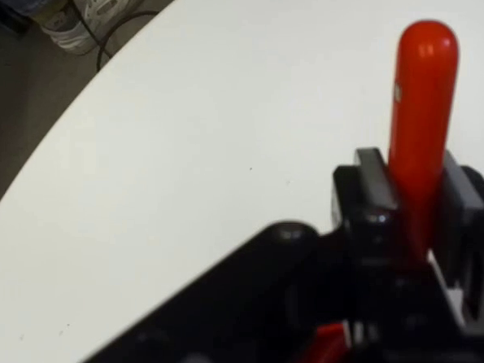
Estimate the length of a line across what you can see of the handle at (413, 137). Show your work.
True size: about 1.3 cm
Endpoints: (390, 135), (445, 141)
Size in pixels = sqrt((445 - 390)^2 + (141 - 135)^2) = 55 px
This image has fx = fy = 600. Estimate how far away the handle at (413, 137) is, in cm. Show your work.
Distance from the camera = focal length * true size / size in pixels = 600 * 1.3 / 55 = 14.2 cm
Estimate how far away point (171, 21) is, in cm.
37.4
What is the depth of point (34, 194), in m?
0.381
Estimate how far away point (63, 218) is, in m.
0.371
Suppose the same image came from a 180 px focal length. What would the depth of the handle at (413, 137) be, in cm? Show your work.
Distance from the camera = focal length * true size / size in pixels = 180 * 1.3 / 55 = 4.3 cm
